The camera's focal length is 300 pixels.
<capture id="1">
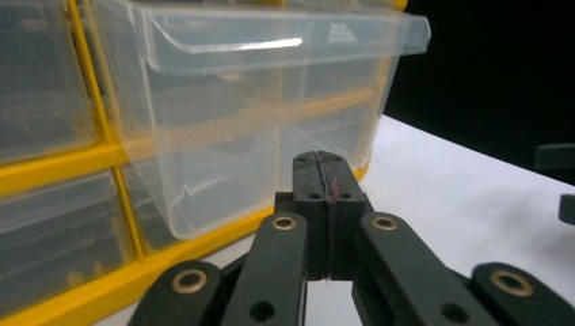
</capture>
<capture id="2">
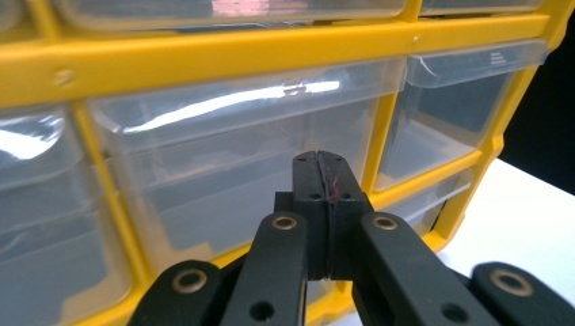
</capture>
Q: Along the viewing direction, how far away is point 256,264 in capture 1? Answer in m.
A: 0.060
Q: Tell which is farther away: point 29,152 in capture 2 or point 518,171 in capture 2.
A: point 518,171 in capture 2
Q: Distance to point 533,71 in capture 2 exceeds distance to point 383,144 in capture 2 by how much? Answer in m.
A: 0.043
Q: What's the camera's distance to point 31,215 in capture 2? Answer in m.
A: 0.081
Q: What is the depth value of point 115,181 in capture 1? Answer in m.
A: 0.175
